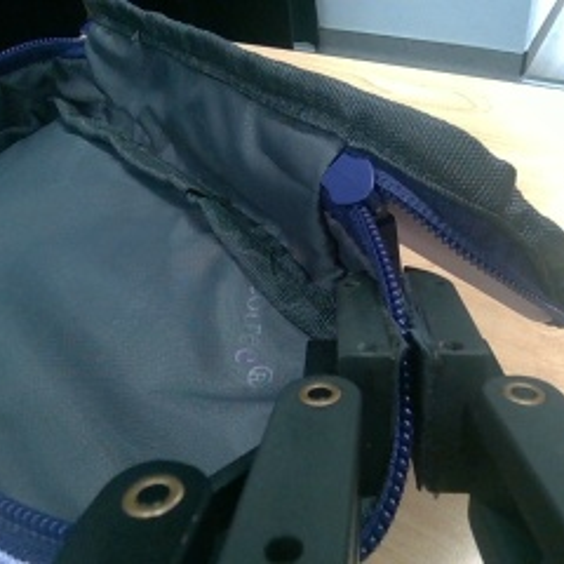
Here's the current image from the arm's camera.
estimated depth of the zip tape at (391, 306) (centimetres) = 9.6
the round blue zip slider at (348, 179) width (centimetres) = 1.2
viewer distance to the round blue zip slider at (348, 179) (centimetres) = 11.8
